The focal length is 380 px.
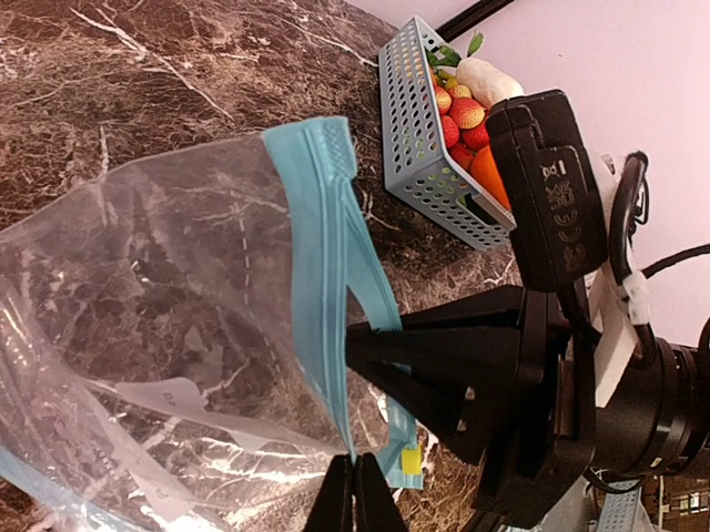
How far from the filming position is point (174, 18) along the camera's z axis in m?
0.262

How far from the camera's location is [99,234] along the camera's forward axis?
0.183 meters

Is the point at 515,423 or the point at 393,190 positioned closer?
the point at 515,423

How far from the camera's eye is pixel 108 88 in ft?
0.677

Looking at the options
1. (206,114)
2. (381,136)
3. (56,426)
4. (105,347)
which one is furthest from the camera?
(381,136)

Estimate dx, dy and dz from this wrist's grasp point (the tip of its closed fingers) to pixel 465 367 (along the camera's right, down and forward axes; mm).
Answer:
(39, -19, 32)

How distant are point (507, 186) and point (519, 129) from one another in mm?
15

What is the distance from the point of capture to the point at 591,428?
0.289ft

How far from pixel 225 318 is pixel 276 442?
0.084 meters

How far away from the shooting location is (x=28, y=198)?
15.6 centimetres

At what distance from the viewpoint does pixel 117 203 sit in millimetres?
195

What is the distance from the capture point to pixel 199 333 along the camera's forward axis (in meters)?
0.210

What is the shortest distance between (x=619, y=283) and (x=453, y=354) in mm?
65

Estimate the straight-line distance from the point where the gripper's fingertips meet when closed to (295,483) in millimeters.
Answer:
155

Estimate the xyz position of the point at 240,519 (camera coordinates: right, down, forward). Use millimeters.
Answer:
(-62, 148, 184)

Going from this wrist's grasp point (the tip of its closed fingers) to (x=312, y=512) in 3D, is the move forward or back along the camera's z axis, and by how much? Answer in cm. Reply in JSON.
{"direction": "back", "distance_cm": 2.7}

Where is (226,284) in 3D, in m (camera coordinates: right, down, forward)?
(-0.075, 0.011, 0.233)

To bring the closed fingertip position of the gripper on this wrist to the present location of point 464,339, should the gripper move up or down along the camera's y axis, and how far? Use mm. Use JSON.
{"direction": "up", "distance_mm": 28}

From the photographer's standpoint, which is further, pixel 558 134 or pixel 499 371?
pixel 499 371

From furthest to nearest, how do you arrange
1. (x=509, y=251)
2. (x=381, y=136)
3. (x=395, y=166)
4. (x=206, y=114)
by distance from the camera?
1. (x=509, y=251)
2. (x=381, y=136)
3. (x=395, y=166)
4. (x=206, y=114)

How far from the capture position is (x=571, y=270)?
91 millimetres

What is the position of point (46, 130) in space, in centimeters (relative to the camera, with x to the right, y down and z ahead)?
(-18.1, -8.3, 17.0)

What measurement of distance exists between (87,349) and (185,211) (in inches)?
4.20

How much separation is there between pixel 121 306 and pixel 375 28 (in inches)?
22.44

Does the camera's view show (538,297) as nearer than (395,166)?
Yes

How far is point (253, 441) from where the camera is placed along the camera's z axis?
209mm

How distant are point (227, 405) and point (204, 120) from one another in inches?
7.90
